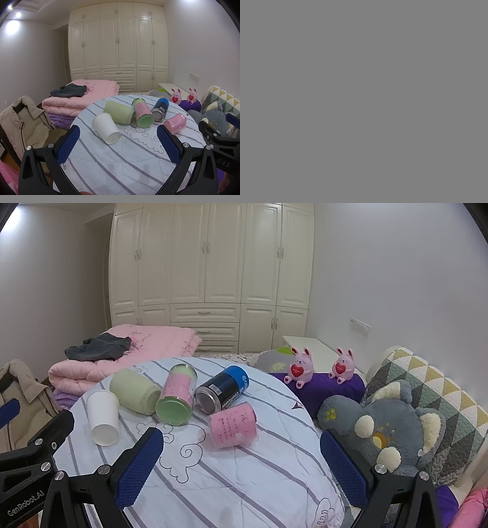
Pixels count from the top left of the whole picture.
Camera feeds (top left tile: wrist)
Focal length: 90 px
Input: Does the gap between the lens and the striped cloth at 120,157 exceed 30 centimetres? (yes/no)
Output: No
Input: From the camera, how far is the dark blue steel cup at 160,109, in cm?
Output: 32.9
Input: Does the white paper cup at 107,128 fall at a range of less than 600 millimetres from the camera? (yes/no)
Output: Yes
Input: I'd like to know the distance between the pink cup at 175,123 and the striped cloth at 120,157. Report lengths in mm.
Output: 202
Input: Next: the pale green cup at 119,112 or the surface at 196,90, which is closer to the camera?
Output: pale green cup at 119,112
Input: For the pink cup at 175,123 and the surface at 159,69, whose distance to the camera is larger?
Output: surface at 159,69
